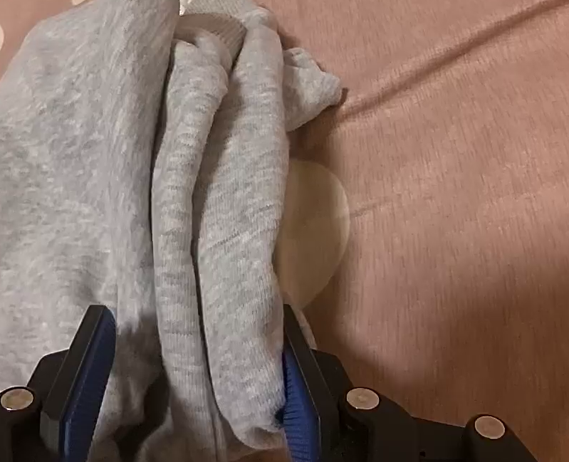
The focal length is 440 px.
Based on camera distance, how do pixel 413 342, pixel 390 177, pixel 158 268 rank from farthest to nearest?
pixel 390 177
pixel 413 342
pixel 158 268

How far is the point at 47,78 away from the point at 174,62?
7.0cm

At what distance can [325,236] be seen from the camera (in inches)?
6.08

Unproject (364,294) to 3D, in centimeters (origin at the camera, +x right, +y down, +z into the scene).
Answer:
(2.6, 2.0, 14.0)

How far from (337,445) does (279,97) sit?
0.10 m

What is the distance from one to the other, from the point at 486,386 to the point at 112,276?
0.386 feet

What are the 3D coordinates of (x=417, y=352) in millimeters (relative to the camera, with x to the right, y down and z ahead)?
(41, 36, 125)

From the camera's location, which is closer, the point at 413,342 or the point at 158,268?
the point at 158,268

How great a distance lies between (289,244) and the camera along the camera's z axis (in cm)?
15.8

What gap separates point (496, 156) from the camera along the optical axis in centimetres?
13.8

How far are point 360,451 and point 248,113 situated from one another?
0.297 ft

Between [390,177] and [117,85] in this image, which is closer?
[117,85]

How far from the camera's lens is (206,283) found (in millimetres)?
101

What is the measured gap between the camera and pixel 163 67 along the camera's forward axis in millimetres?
122

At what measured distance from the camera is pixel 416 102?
0.16 meters

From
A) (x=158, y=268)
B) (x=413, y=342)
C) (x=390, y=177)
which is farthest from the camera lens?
(x=390, y=177)

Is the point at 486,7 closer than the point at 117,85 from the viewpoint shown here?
No

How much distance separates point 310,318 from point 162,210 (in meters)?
0.06

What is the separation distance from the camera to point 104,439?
10.6 centimetres

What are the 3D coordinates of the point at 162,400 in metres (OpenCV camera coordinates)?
(-0.033, 0.049, 0.117)

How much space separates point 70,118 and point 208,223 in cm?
8.1

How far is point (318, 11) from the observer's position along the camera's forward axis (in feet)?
0.67

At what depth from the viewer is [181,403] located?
0.329 feet
